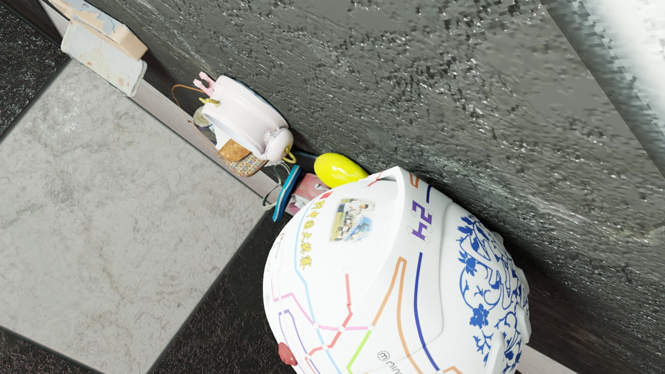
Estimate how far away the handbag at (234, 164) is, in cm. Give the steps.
Edges: (176, 84), (256, 173)
Actual size: about 19.1 cm
Size in the image = sqrt((256 - 176)^2 + (173 - 84)^2) = 120 px
Focal length: about 480 px
Distance from the camera = focal length * actual size / size in the image = 480 * 19.1 / 120 = 76.4 cm
